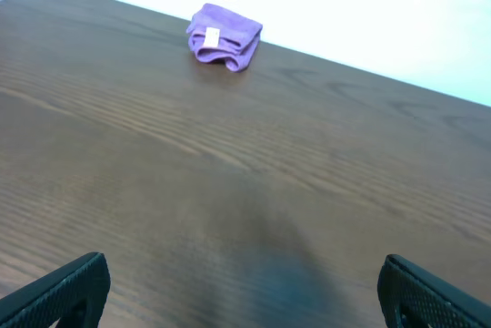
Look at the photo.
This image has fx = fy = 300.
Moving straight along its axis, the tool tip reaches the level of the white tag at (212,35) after 43.2 cm.
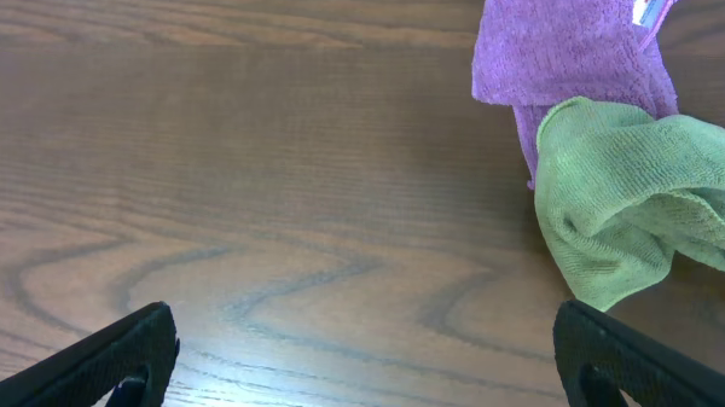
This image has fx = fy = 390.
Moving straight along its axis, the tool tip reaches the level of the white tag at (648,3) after 22.9 cm.
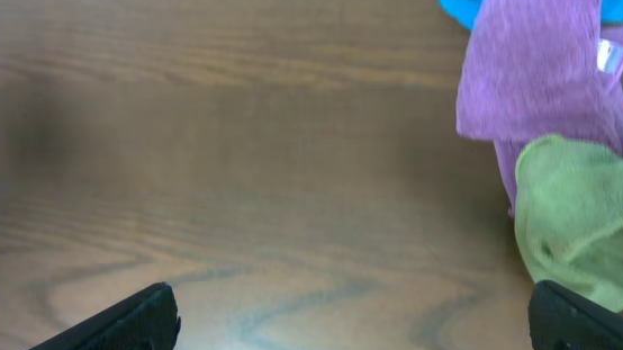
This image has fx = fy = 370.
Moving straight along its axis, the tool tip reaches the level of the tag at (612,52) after 23.0 cm.
